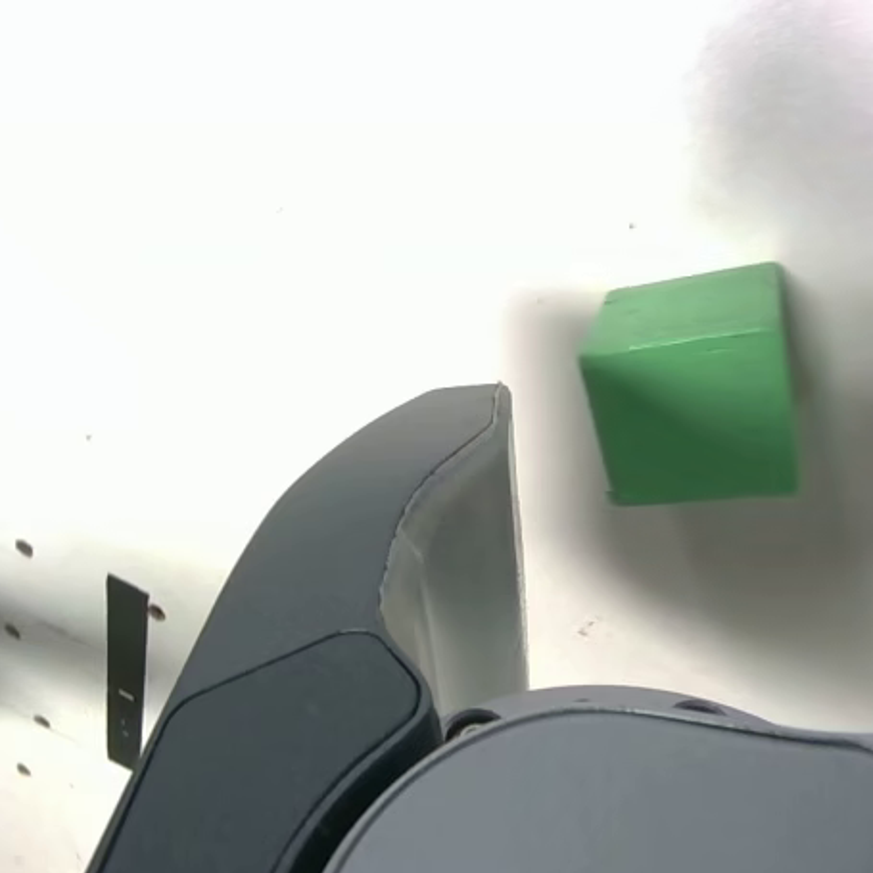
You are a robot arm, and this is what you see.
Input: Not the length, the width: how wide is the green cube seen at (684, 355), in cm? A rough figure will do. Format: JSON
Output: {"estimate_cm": 4}
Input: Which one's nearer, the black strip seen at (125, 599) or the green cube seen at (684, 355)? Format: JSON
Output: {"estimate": "green cube"}
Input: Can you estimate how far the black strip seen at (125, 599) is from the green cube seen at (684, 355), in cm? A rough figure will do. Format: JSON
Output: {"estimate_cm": 27}
